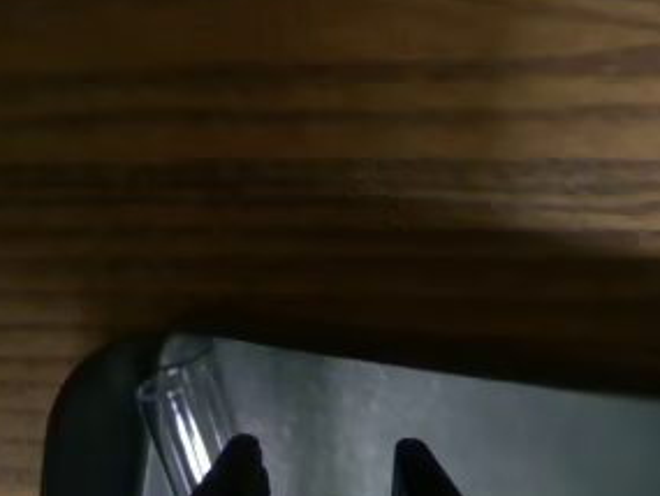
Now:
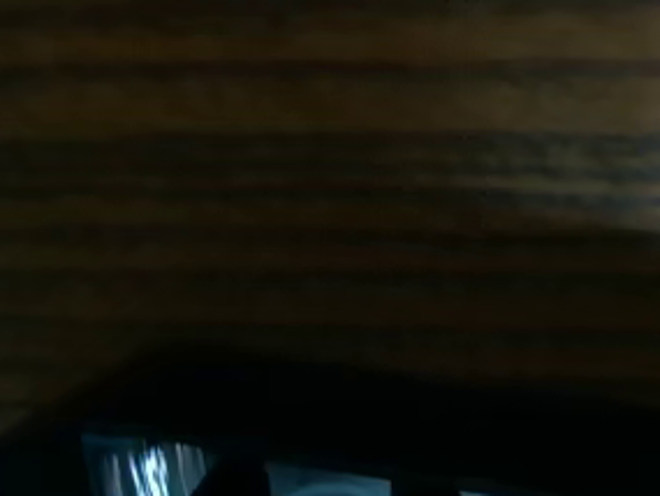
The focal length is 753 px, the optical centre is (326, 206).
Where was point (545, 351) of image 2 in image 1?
[468, 313]
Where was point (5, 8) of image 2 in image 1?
[90, 73]
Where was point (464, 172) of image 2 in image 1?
[408, 187]
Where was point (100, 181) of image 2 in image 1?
[154, 194]
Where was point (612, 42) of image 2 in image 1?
[507, 98]
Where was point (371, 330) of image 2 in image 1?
[345, 299]
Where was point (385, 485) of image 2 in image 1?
on the gripper
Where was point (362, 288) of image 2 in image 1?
[338, 269]
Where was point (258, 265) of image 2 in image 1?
[265, 253]
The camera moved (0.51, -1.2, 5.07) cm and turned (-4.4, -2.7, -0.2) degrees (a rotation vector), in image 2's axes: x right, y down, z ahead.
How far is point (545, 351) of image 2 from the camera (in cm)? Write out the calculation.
In image 1: (468, 313)
Lens distortion: small
With the camera's turn undone = (468, 313) rotated by (4.4, 2.7, 0.2) degrees = (504, 256)
Disparity in y = 256 - 351 = -95 px
Pixels from centre = 256 - 206 = 50 px
Depth = (focal length · move down - pixels from centre · move ahead) / disparity = (753 · (-1.2) - 50 · 5.07) / (-95) = (-903.6 - 253.5) / (-95) = -1157.1 / (-95) = 12.2 cm
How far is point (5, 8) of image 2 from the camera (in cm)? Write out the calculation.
In image 1: (90, 73)
Lens distortion: small
With the camera's turn undone = (90, 73) rotated by (4.4, 2.7, 0.2) degrees = (125, 14)
Disparity in x = 125 - 5 = 120 px
Pixels from centre = 125 - 326 = -201 px
Depth = (focal length · move right - pixels from centre · move ahead) / disparity = (753 · 0.51 - (-201) · 5.07) / 120 = (384.03 - (-1019.07)) / 120 = 1403.1 / 120 = 11.7 cm
